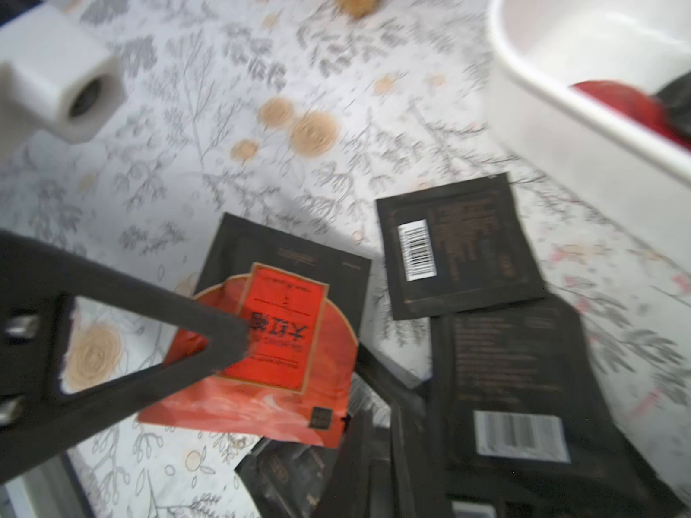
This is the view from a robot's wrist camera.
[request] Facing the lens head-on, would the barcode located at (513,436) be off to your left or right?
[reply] left
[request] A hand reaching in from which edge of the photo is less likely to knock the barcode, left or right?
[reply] left
